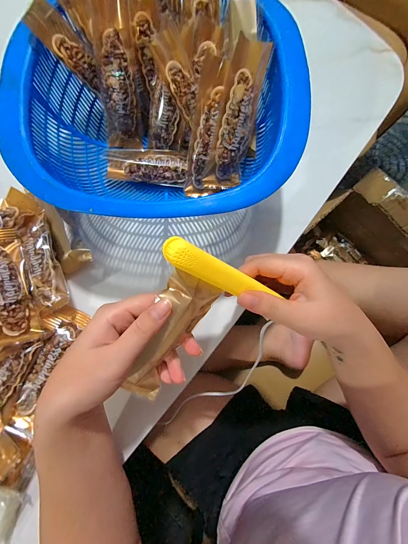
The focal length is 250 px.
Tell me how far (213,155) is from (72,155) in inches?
6.67

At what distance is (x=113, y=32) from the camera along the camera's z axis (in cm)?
23.9

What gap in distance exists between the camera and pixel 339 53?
39.6 cm

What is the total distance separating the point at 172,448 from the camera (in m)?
0.43

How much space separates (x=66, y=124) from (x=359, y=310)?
380 mm

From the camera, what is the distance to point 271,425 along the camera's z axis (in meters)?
0.51

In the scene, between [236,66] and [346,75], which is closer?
[236,66]

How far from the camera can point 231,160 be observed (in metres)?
0.28

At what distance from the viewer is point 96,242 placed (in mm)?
322

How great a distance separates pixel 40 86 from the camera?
0.25m

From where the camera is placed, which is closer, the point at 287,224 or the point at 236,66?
the point at 236,66

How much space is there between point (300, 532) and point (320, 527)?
17mm

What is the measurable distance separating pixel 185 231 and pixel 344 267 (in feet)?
1.12

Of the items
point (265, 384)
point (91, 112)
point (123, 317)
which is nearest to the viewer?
point (123, 317)

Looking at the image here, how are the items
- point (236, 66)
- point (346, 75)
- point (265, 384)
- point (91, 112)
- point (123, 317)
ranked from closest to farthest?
point (123, 317) → point (236, 66) → point (91, 112) → point (346, 75) → point (265, 384)

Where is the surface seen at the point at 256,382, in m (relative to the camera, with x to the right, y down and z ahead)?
(0.114, 0.240, 0.547)

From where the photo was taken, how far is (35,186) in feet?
0.72

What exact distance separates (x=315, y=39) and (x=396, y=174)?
1.04 meters

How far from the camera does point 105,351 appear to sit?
0.578 feet

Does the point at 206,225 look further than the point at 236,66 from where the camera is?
Yes

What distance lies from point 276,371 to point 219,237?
0.38 meters

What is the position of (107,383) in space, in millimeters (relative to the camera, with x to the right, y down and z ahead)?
(-69, 79, 175)

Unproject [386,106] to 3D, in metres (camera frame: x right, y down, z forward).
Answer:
(0.260, -0.237, 0.354)
